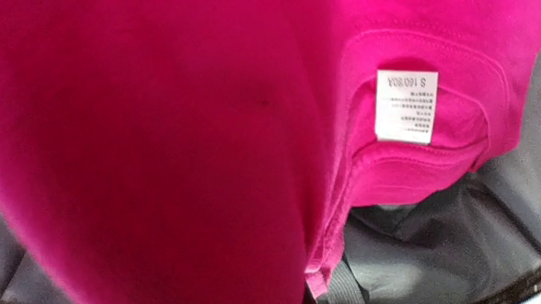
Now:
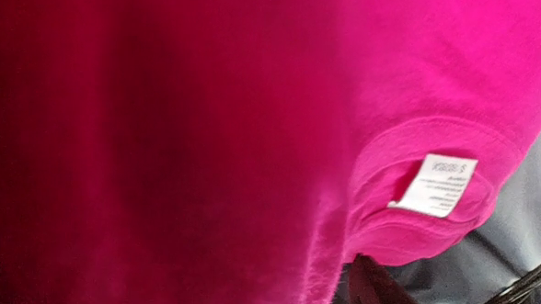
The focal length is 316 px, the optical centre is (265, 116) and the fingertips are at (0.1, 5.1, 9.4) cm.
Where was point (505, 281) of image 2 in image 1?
[528, 264]
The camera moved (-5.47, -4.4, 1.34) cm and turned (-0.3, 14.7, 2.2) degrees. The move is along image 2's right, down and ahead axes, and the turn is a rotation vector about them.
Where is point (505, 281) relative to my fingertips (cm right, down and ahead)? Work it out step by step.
In image 1: (528, 264)
Lens distortion: too large to triangulate
Depth by eye ~ 19.8 cm
Right of the camera ~ 21.5 cm
Down from the camera ~ 14.8 cm
From the fingertips = (right, down, depth) - fingertips = (21.5, 14.8, 19.8) - (0.1, 5.1, 9.4) = (21.4, 9.7, 10.4) cm
Between the fingers? no
